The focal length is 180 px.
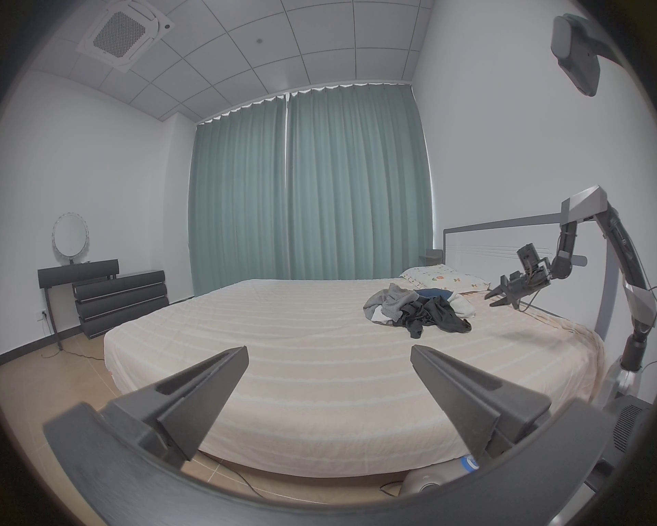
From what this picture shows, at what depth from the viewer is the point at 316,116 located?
184.5 centimetres

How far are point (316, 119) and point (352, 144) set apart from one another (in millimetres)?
610

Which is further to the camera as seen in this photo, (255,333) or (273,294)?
(273,294)

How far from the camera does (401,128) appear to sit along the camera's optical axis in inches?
68.02

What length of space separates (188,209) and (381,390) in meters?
3.129

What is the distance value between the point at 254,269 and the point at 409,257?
187.5cm

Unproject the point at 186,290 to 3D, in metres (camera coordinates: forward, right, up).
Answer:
(2.191, -2.098, -0.421)

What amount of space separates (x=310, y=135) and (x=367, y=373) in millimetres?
2377

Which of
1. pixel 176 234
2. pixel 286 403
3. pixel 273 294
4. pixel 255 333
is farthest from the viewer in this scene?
pixel 176 234

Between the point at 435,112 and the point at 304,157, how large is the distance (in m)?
1.545

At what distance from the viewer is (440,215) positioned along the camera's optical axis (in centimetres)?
160.8

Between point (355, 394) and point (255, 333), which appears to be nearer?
point (355, 394)

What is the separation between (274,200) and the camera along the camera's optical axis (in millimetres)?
2020

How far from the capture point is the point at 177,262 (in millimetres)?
2066

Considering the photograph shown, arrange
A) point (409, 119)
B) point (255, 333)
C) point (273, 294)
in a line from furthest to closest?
1. point (409, 119)
2. point (273, 294)
3. point (255, 333)

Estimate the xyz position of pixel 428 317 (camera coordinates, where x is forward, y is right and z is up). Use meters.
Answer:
(0.662, 0.419, -0.229)

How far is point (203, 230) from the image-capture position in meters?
2.202

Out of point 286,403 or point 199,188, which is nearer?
point 286,403

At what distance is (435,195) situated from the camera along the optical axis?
169.2 centimetres

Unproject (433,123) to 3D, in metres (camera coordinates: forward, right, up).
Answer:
(1.399, 1.115, 1.466)

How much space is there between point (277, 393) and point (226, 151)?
2.870 metres

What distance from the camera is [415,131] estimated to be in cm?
169.8

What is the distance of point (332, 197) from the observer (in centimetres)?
192.4
